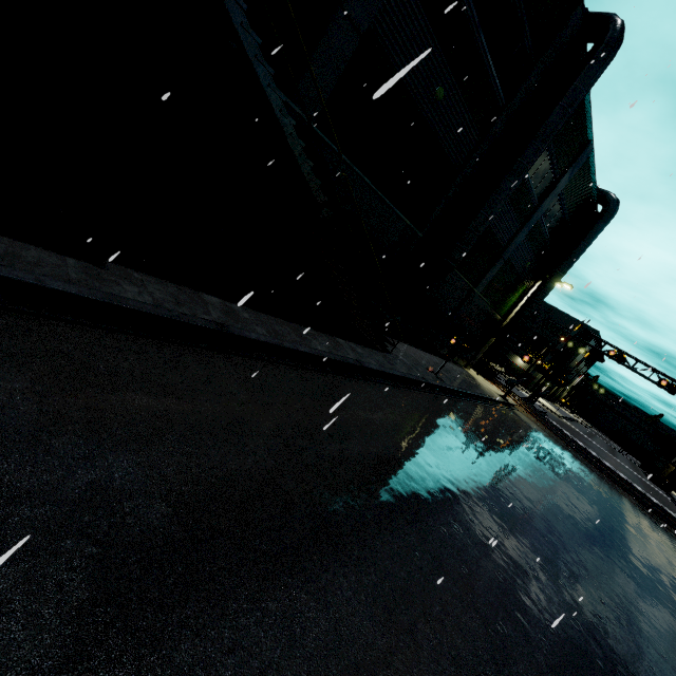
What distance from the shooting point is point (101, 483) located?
10.5ft

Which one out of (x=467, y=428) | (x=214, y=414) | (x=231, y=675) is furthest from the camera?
(x=467, y=428)

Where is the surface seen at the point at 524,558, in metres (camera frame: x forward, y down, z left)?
(6.90, 4.49, -3.80)

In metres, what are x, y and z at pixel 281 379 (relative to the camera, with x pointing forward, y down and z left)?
(7.21, 0.89, 1.21)

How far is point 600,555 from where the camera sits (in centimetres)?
979

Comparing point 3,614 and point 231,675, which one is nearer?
point 3,614

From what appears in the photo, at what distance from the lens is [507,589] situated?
5.62 metres

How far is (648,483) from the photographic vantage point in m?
44.7

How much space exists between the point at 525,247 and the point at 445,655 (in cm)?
2348

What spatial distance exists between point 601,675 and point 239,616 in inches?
238

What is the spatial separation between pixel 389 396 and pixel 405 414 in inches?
31.7

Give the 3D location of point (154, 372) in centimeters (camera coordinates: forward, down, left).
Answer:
(499, 51, 270)

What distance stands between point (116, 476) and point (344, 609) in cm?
272

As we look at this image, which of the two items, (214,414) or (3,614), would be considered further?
(214,414)

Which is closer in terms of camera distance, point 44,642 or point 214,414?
point 44,642

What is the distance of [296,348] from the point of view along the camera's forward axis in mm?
8484

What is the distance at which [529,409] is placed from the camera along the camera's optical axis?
1161 inches

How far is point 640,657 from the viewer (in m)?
6.31

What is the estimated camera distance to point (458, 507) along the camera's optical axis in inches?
279

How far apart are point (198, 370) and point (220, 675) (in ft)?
13.2

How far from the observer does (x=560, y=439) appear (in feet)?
86.3

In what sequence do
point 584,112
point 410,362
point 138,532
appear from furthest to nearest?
point 584,112
point 410,362
point 138,532

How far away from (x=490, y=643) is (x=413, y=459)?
3551 mm
